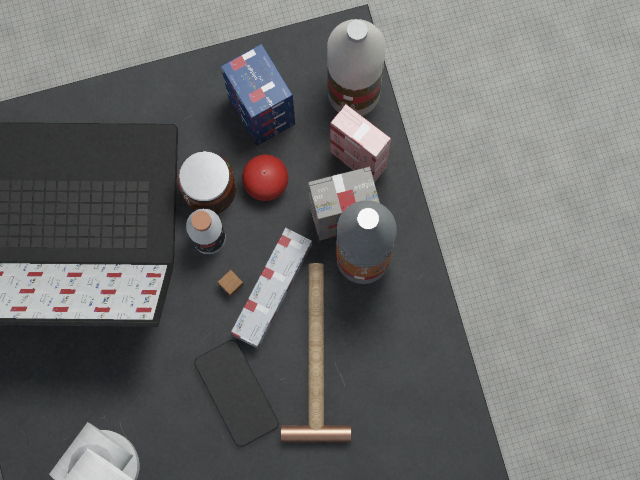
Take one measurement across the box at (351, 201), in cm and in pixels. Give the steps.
Actual size ≈ 10.2 cm
Endpoints: (312, 211), (377, 195)
Size in pixels = sqrt((377 - 312)^2 + (211 - 195)^2) = 67 px
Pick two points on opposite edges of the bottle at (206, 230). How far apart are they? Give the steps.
Actual size ≈ 5.1 cm
Endpoints: (191, 238), (221, 223)
Size in pixels = sqrt((221 - 191)^2 + (238 - 223)^2) = 34 px
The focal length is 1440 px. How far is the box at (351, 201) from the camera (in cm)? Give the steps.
Depth = focal length * actual size / size in pixels = 1440 * 10.2 / 67 = 219.2 cm
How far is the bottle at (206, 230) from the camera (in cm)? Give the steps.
Depth = focal length * actual size / size in pixels = 1440 * 5.1 / 34 = 216.0 cm
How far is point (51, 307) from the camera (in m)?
2.178
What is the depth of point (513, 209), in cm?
309.3
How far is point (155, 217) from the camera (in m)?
2.348
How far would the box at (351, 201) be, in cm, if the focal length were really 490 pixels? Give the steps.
Depth = focal length * actual size / size in pixels = 490 * 10.2 / 67 = 74.6 cm
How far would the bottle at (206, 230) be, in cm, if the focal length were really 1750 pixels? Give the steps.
Depth = focal length * actual size / size in pixels = 1750 * 5.1 / 34 = 262.5 cm
